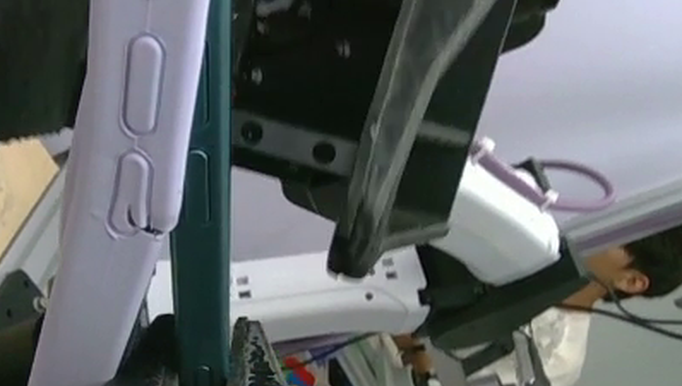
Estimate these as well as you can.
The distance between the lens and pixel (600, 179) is 77.4 cm.
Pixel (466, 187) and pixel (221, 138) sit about 31.6 cm from each other.
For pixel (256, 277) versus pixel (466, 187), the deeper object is pixel (256, 277).
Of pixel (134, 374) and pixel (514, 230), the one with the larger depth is pixel (514, 230).
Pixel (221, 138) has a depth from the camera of 9.9 cm.
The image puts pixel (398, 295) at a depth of 51.3 cm.
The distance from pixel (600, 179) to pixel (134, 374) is 73.0 cm.
